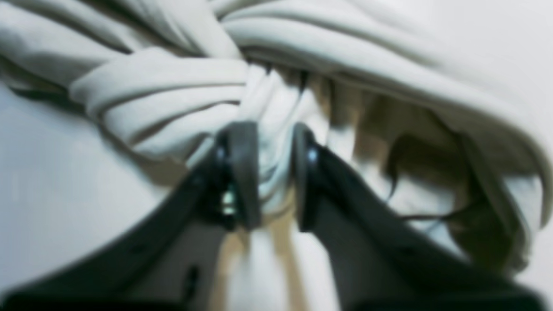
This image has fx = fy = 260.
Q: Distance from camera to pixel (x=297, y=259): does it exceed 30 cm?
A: No.
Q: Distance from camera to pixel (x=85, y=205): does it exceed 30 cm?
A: No.
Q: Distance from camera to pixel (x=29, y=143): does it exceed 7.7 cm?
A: Yes.
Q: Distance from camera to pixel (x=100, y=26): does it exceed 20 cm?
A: No.
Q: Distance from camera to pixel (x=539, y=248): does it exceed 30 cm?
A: No.
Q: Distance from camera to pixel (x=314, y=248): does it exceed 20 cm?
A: No.
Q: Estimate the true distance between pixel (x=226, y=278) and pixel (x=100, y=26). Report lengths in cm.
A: Approx. 15 cm.
